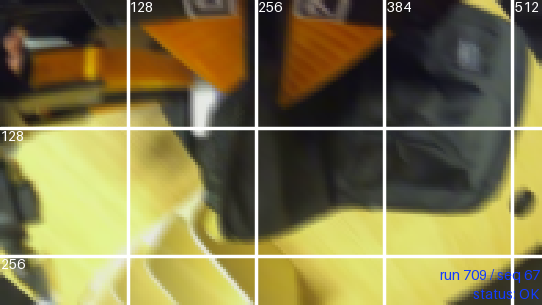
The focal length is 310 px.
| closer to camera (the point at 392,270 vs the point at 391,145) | the point at 391,145 |
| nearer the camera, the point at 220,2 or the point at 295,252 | the point at 220,2 |
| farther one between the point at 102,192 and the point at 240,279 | the point at 102,192 |
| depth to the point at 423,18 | 3 inches |
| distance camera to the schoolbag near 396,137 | 12 inches |
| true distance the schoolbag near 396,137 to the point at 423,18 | 10 inches |
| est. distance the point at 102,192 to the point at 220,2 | 17 inches |
